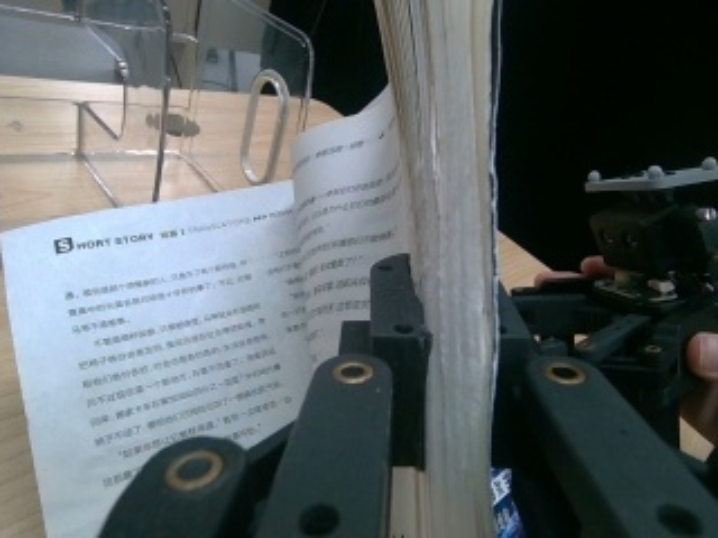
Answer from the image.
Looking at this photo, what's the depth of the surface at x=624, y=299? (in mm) around 225mm
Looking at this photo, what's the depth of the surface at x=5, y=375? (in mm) around 219mm
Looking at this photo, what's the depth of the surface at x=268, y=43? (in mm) around 302mm
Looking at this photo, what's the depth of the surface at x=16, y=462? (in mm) around 193mm
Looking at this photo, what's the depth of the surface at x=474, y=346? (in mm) around 77mm
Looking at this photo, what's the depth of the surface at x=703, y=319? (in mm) around 199mm
